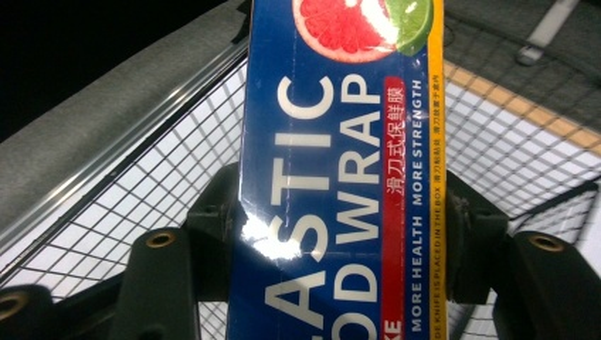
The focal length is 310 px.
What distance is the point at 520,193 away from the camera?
11.43 inches

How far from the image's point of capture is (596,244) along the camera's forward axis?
0.266 meters

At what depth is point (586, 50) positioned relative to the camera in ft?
3.760

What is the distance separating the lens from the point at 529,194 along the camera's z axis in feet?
0.949

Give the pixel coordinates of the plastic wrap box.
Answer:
(340, 176)

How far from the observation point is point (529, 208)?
28.3 centimetres

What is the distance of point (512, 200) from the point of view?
28.9cm

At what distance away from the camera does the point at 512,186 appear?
0.295 m
